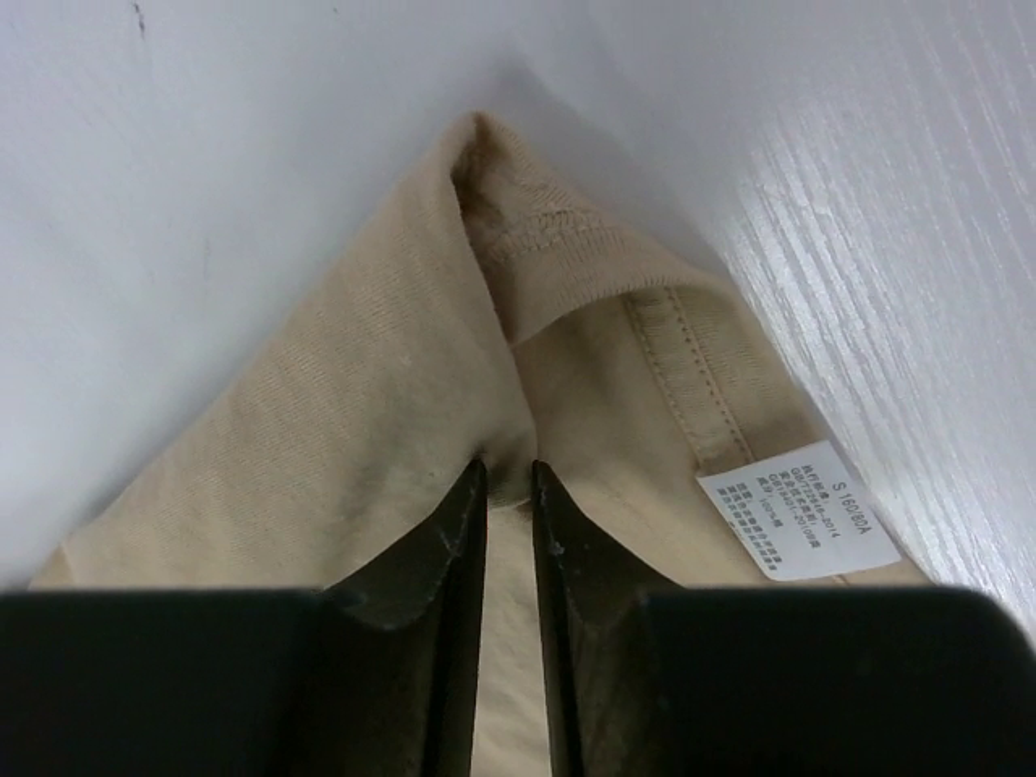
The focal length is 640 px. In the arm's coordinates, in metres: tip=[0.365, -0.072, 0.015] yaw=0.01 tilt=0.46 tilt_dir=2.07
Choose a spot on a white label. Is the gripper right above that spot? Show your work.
White label: at (793, 505)
Where the gripper would land: (506, 478)
Offset right in the image ~ 0.064 m
Offset up in the image ~ -0.001 m
Image right, in the arm's axes = (cos(yaw), sin(yaw)) = (cos(0.01), sin(0.01)) = (1.000, 0.010)
Image up, in the arm's axes = (-sin(yaw), cos(yaw)) = (-0.010, 1.000)
Move = offset right * image right + offset up * image up = 0.064 * (1.000, 0.010) + (-0.001) * (-0.010, 1.000) = (0.064, 0.000) m
Target = tip + move = (0.365, -0.072) + (0.064, 0.000) = (0.429, -0.072) m
Length of the move = sqrt(0.064**2 + 0.000**2) = 0.064 m
Lined up (within 0.02 m)? 0.064 >= 0.02, so no
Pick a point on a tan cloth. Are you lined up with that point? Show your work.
Tan cloth: at (494, 322)
Where the gripper would land: (506, 478)
Offset right in the image ~ -0.002 m
Offset up in the image ~ 0.040 m
Image right, in the arm's axes = (cos(yaw), sin(yaw)) = (cos(0.01), sin(0.01)) = (1.000, 0.010)
Image up, in the arm's axes = (-sin(yaw), cos(yaw)) = (-0.010, 1.000)
Move = offset right * image right + offset up * image up = -0.002 * (1.000, 0.010) + 0.040 * (-0.010, 1.000) = (-0.002, 0.040) m
Target = tip + move = (0.365, -0.072) + (-0.002, 0.040) = (0.363, -0.032) m
Length of the move = sqrt((-0.002)**2 + 0.040**2) = 0.040 m
Lined up (within 0.02 m)? 0.040 >= 0.02, so no
